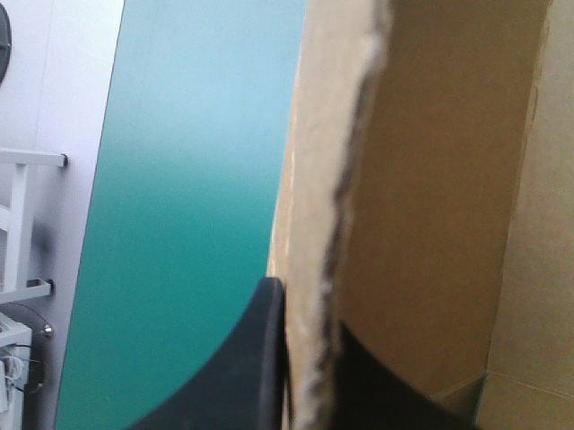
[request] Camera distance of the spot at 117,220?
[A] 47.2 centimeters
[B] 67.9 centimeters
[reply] [A] 47.2 centimeters
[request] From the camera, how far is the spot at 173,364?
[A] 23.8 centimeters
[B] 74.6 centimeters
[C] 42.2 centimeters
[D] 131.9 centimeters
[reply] [C] 42.2 centimeters
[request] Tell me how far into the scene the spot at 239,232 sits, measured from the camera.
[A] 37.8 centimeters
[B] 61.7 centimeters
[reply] [A] 37.8 centimeters
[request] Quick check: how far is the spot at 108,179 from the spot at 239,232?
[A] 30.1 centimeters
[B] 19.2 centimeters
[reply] [B] 19.2 centimeters
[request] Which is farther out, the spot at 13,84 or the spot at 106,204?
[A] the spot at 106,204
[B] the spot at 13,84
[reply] [B] the spot at 13,84
